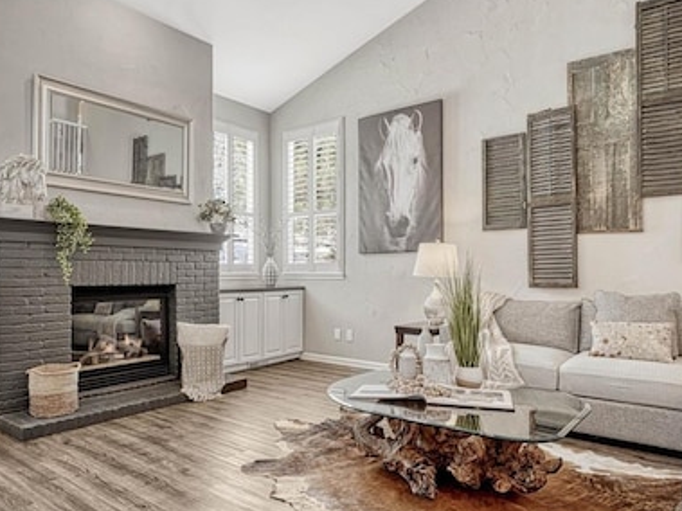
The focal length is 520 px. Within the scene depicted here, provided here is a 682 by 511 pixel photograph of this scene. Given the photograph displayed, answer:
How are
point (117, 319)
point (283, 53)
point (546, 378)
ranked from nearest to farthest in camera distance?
point (546, 378)
point (117, 319)
point (283, 53)

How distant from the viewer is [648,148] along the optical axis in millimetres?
3994

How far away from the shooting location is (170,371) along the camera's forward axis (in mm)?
4490

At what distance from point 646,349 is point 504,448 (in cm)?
156

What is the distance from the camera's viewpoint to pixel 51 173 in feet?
12.4

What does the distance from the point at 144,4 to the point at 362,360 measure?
389cm

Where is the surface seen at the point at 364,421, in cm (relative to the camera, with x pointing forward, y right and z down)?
(283, 13, 93)

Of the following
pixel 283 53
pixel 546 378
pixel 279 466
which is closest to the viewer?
pixel 279 466

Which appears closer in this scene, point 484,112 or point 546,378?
point 546,378

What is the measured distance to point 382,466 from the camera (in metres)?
2.71

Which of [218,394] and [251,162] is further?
[251,162]

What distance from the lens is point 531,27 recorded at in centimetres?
458

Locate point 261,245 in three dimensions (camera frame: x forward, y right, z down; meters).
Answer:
(6.20, -0.96, -0.10)

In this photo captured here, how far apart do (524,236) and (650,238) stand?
0.93 metres

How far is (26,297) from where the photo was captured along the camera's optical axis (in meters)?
3.53

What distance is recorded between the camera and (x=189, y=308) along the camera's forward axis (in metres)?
4.67

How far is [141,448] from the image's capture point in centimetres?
302

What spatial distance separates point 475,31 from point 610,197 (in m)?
1.95

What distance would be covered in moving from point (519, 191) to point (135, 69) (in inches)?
135

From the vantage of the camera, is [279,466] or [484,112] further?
[484,112]

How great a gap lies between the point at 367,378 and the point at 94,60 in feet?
10.8

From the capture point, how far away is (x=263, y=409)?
3.90 metres

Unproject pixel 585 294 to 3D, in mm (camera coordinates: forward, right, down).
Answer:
(4250, 1980, 328)
